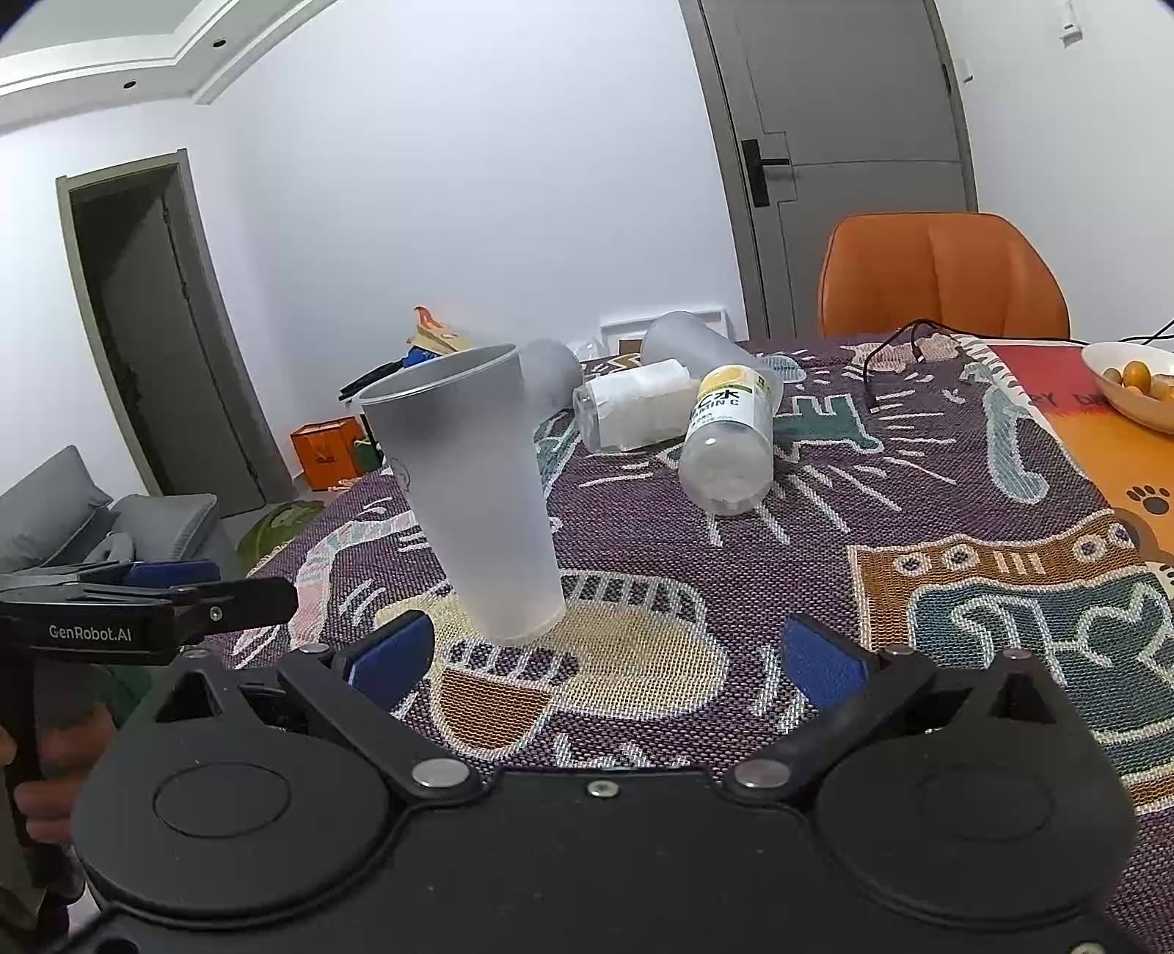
how far away is the patterned cloth at column 939, row 521 from the bottle at column 727, row 455
A. 93 millimeters
B. 140 millimeters
B

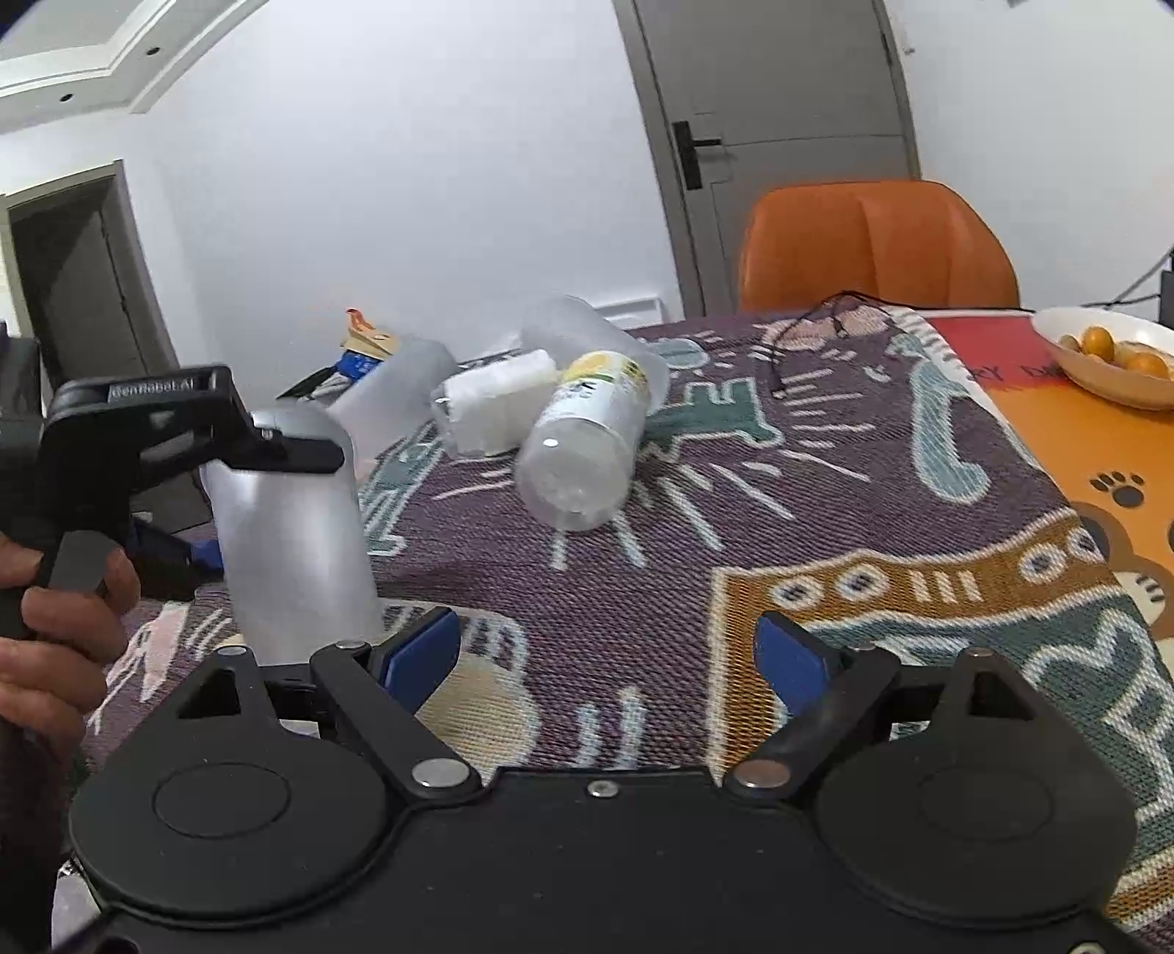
how far away is the bottle at column 572, row 472 from the patterned cloth at column 862, row 501
A. 151 millimeters
B. 96 millimeters
A

